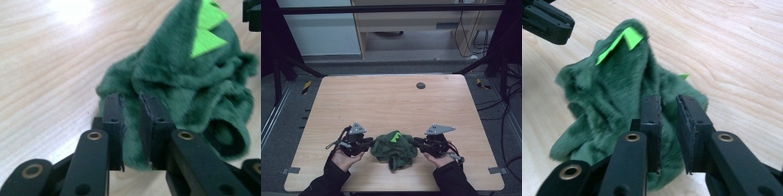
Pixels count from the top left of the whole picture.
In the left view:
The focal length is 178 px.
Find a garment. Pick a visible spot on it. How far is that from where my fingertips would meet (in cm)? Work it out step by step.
Where the fingertips would meet: pixel (126, 109), depth ≈ 11.4 cm
Garment: pixel (184, 82), depth ≈ 13.8 cm
Forward = object depth - fingertip depth = 13.8 - 11.4 = 2.4 cm
Right of the fingertips ≈ 4.7 cm
Down from the fingertips ≈ -2.0 cm
Distance = sqrt(forward^2 + right^2 + down^2) = sqrt(2.4^2 + 4.7^2 + (-2.0)^2) = 5.6 cm
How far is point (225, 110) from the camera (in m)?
0.157
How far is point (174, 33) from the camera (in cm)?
13.0
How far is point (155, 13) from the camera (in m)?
0.269
